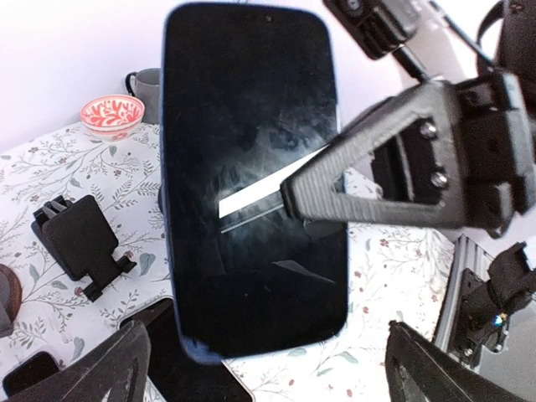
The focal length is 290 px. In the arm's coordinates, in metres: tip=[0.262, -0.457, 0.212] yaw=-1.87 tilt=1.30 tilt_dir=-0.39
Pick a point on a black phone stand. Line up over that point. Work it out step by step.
Black phone stand: pixel (75, 232)
Spot straight below the gripper: (259, 348)
Gap right in the picture ~ -0.161 m
Gap up in the picture ~ 0.126 m
Picture right, in the arm's axes = (cos(yaw), sin(yaw)) = (cos(-1.87), sin(-1.87)) = (-0.295, -0.956)
Picture up, in the arm's axes = (-sin(yaw), cos(yaw)) = (0.956, -0.295)
Move = gap right * picture right + gap up * picture up = -0.161 * (-0.295, -0.956) + 0.126 * (0.956, -0.295) = (0.168, 0.117) m
Goal = tip + move = (0.262, -0.457) + (0.168, 0.117) = (0.430, -0.340) m
Distance to move = sqrt(0.168**2 + 0.117**2) = 0.205 m
Lined up to begin with (within 0.02 m)? 0.205 >= 0.02, so no
